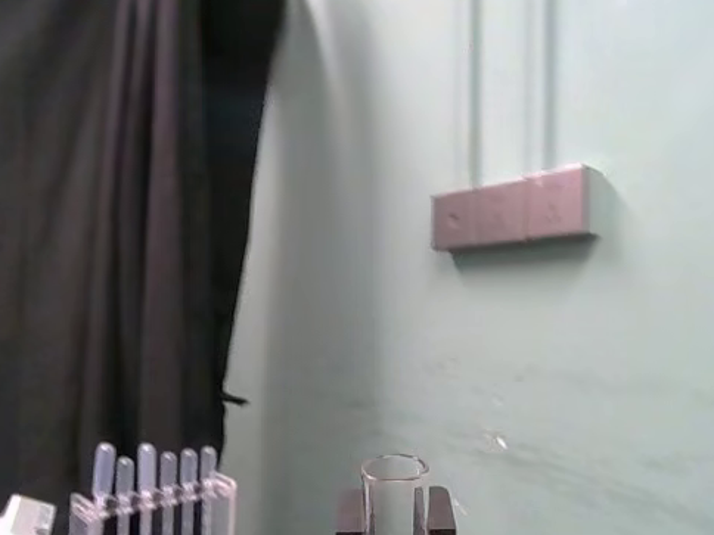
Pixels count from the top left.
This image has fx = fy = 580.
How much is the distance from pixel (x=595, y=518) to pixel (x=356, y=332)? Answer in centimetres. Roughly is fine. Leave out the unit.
54

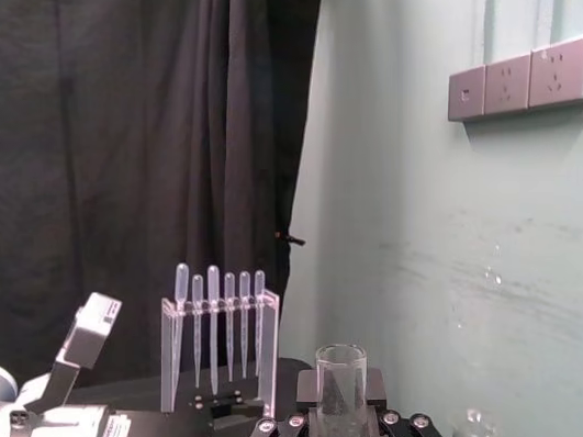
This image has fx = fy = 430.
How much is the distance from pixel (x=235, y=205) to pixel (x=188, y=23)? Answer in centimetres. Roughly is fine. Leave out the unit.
54

